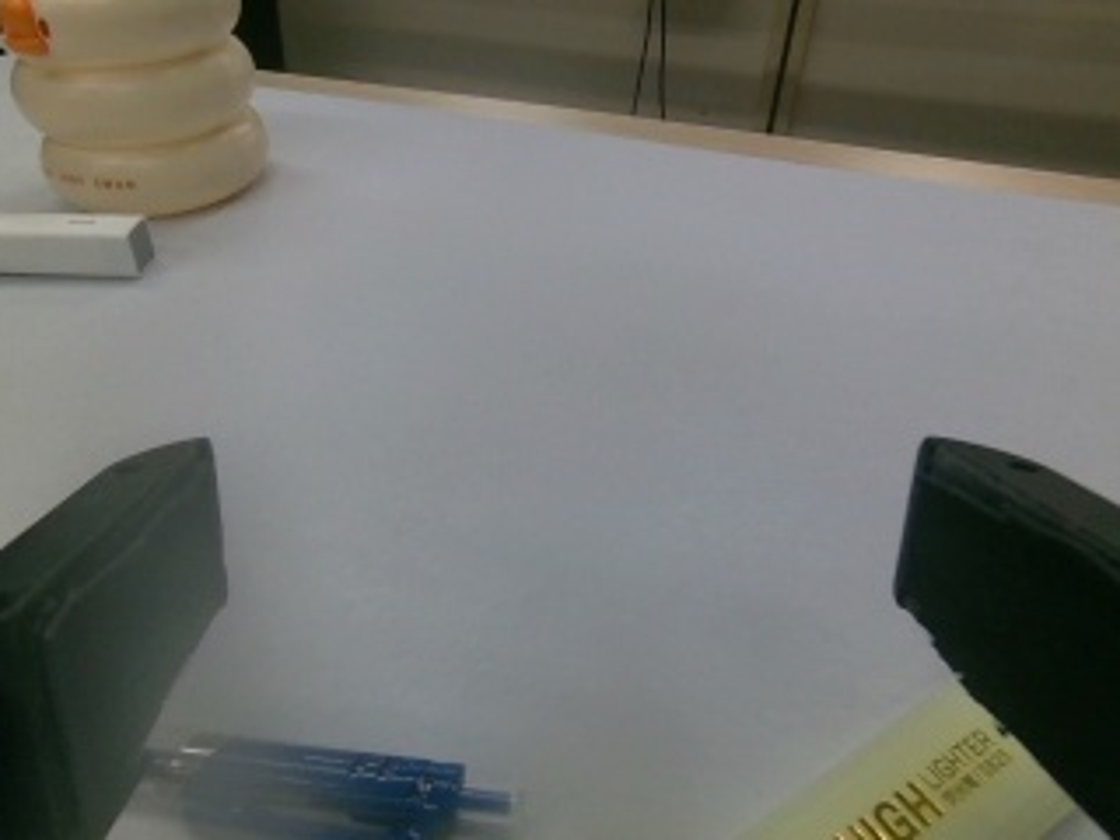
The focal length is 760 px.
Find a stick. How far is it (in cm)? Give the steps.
Location: (29, 246)
Edges: (29, 273), (30, 213)
Apparent span = √((30 - 29)² + (273 - 213)²) = 60 px
True span ≈ 2.3 cm
Distance from the camera = focal length × true span / apparent span = 760 × 2.3 / 60 = 29.1 cm
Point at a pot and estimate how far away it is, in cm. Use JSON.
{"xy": [127, 106], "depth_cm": 30.6}
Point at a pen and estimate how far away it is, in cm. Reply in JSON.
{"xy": [309, 778], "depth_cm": 13.5}
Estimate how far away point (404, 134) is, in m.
0.420
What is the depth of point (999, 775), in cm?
12.6
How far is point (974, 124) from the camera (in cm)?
127.3
